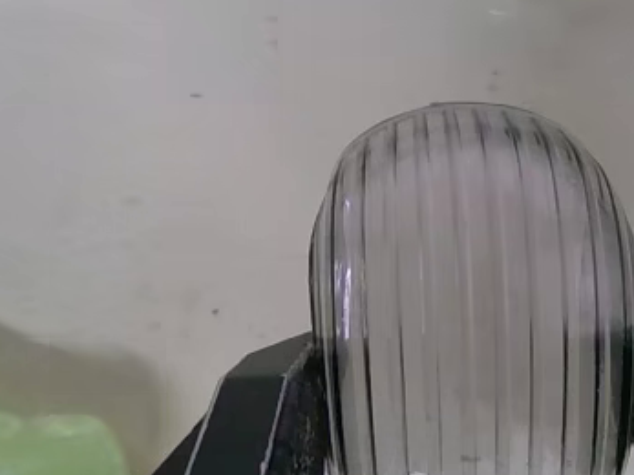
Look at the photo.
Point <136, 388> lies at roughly 18.0 cm from the camera.
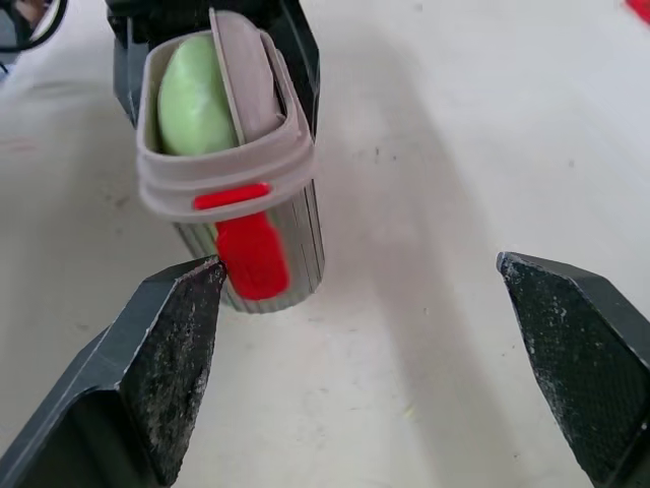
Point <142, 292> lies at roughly 7.1 cm from the camera.
